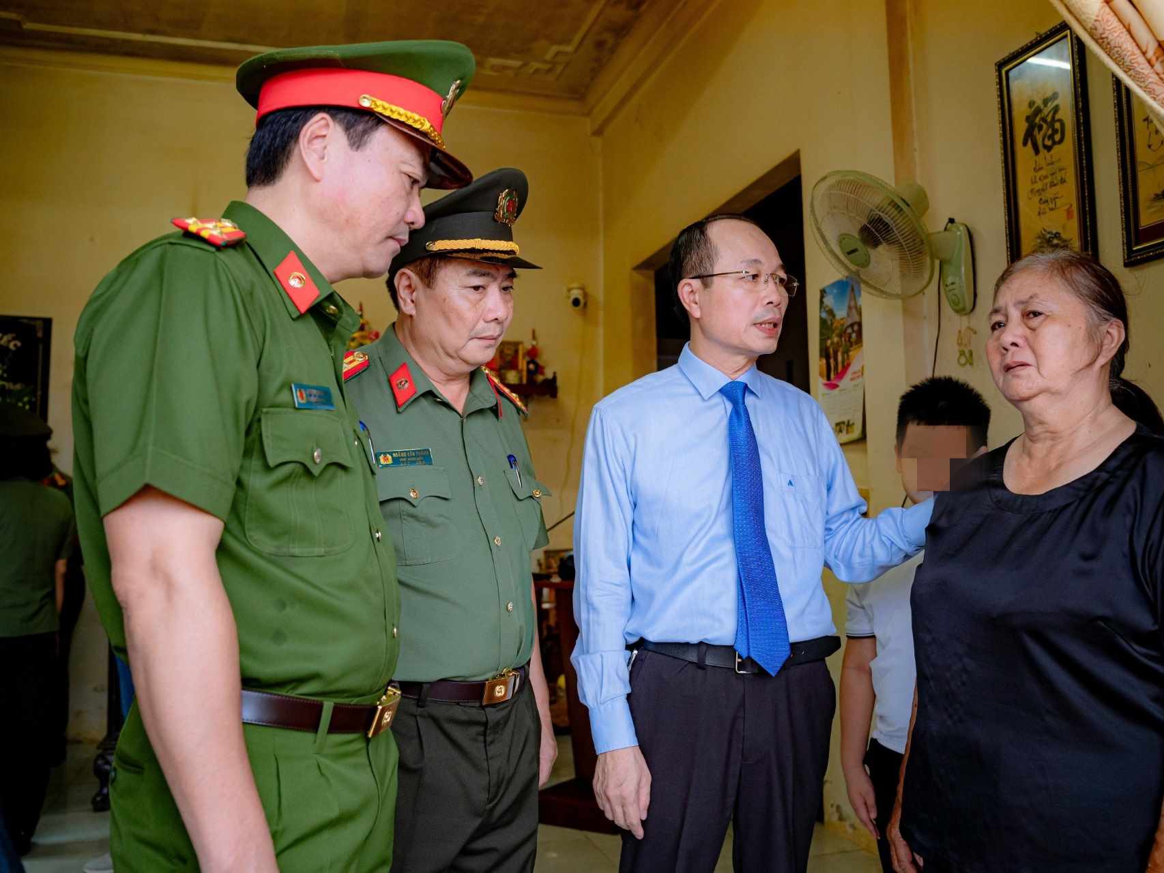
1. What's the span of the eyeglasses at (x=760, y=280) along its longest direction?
The true length of the eyeglasses at (x=760, y=280), not its pixel size, is 18.8 centimetres.
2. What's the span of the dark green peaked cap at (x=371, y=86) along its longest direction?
The true length of the dark green peaked cap at (x=371, y=86), not its pixel size, is 27.8 centimetres.
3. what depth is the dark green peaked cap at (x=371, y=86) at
From the lens, the dark green peaked cap at (x=371, y=86) is about 166.3 centimetres away.
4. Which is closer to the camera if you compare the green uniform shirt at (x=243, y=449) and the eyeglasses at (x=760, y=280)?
Measured from the camera, the closer of the green uniform shirt at (x=243, y=449) and the eyeglasses at (x=760, y=280) is the green uniform shirt.
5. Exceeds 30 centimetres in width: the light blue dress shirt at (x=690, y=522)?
yes
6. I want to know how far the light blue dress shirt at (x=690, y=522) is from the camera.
Looking through the camera, the light blue dress shirt at (x=690, y=522) is about 207.8 centimetres away.
